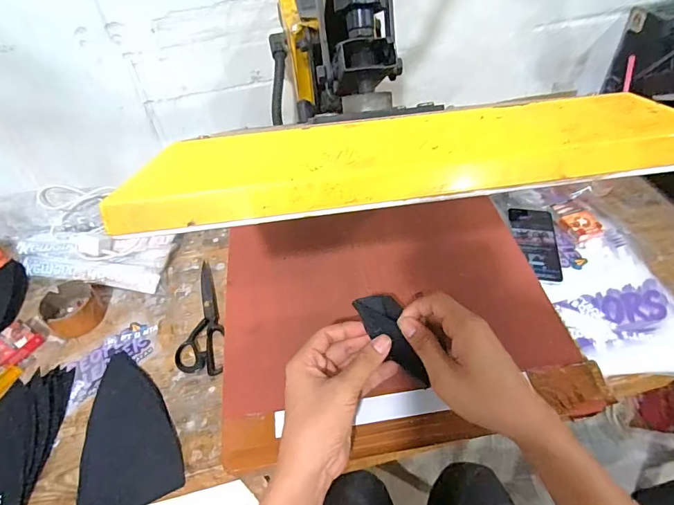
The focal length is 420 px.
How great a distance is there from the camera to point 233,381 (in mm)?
442

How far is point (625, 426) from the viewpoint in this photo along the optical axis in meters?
1.087

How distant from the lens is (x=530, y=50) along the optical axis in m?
0.789

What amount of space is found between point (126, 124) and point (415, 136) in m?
0.634

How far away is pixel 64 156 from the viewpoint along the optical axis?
0.732m

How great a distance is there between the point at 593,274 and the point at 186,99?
0.730 m

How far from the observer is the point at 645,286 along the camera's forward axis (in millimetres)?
631

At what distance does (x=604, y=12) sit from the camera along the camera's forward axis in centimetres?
78.1

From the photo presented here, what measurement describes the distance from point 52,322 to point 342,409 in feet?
1.863

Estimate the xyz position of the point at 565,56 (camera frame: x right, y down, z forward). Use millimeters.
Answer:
(449, -387, 819)

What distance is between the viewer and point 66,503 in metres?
0.504

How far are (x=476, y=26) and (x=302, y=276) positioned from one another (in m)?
0.556

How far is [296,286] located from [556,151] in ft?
1.117

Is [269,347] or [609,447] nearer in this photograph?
[269,347]

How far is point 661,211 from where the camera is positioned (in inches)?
29.24

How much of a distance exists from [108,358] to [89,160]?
36.0 centimetres

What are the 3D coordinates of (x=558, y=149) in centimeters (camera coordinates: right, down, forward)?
(13.6, -6.3, 25.6)

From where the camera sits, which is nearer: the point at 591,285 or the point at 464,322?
the point at 464,322

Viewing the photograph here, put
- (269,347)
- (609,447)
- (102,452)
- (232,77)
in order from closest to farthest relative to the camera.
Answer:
(269,347) < (102,452) < (232,77) < (609,447)

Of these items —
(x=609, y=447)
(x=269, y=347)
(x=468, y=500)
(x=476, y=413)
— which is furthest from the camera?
(x=609, y=447)

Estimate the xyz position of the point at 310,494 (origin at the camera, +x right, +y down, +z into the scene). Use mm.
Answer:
(-21, 188, 323)

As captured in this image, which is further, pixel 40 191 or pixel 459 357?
pixel 40 191

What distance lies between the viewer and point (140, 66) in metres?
0.662
